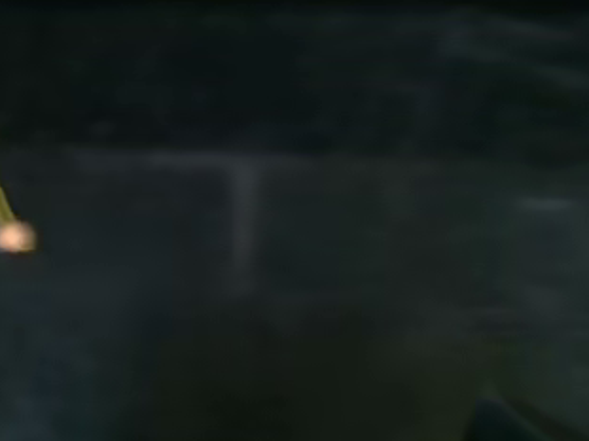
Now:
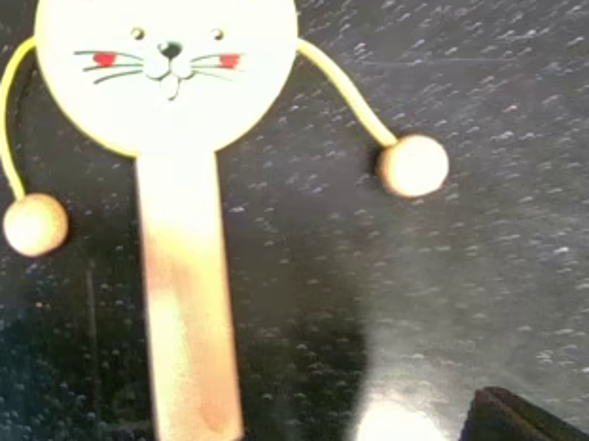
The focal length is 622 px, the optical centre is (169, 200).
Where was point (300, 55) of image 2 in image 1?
out of view
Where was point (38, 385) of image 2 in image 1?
out of view
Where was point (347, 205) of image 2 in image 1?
out of view
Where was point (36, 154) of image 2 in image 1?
out of view
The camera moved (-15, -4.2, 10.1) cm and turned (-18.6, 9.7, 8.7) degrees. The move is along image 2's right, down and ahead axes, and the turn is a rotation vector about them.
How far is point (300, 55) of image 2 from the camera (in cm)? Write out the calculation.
Same point in image 1: out of view, so can't triangulate
Depth ≈ 13.3 cm
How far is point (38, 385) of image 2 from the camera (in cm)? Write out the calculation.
Same point in image 1: out of view, so can't triangulate
Depth ≈ 12.8 cm
